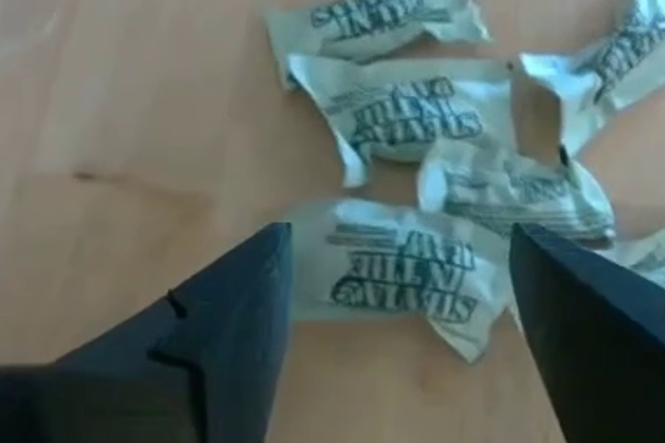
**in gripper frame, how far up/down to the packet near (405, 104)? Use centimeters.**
The gripper should go 2.0 cm up.

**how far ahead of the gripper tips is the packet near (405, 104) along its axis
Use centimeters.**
3.6 cm from the fingertips.

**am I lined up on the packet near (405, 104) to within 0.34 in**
No

